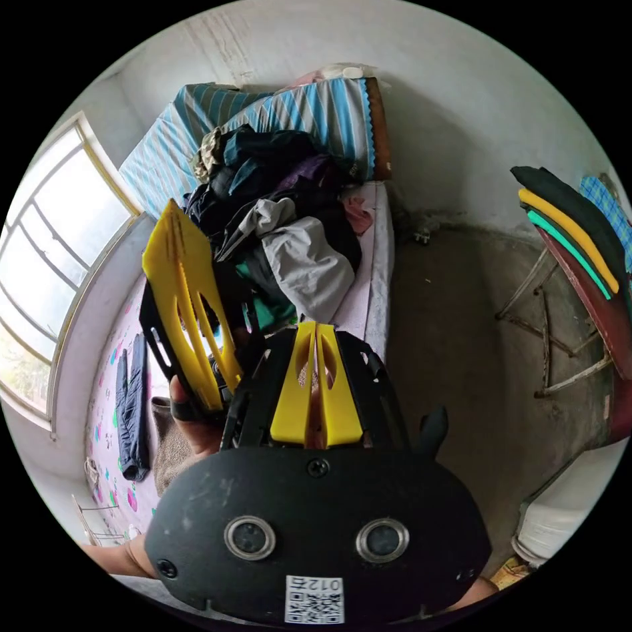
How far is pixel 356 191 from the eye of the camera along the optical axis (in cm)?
102.6

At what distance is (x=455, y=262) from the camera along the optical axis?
61.88 inches

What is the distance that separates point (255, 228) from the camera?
66.0 cm

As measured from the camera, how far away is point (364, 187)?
3.398ft

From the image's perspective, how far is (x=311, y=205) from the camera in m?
0.71

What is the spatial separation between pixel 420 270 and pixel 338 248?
52.49 inches

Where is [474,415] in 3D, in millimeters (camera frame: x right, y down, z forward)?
(1128, 697, 922)

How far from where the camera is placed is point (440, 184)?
1.44 metres

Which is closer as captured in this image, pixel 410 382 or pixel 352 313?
pixel 352 313

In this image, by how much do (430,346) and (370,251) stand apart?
38.43 inches

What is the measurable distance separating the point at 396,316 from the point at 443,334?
1.374ft

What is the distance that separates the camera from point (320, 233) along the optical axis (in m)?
0.65

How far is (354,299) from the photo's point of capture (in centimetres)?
63.8

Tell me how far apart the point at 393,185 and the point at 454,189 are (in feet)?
2.34

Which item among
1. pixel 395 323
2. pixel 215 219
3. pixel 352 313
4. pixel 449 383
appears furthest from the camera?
pixel 395 323

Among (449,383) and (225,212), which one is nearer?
(225,212)

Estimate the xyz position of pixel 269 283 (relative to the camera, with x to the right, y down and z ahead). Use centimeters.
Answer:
(-15.7, -11.0, 62.4)

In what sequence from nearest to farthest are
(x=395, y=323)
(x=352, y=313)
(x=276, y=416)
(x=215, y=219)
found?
1. (x=276, y=416)
2. (x=352, y=313)
3. (x=215, y=219)
4. (x=395, y=323)

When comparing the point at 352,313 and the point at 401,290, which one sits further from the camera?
the point at 401,290

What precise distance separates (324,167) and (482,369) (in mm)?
1738

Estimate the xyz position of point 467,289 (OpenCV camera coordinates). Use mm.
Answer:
(1412, -254, 1400)

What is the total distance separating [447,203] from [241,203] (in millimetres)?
2147

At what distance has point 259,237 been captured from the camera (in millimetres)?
701
